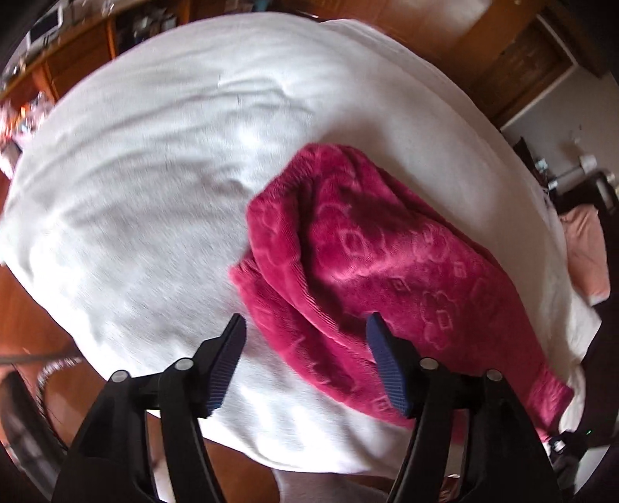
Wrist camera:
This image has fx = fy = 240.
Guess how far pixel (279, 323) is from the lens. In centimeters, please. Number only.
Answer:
23.6
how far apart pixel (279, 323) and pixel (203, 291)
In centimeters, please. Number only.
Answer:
9.2
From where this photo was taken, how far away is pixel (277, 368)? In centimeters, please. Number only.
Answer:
25.0
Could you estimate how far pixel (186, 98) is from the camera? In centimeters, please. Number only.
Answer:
28.3
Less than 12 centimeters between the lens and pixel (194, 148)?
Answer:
No.
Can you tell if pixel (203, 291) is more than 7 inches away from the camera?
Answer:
Yes.
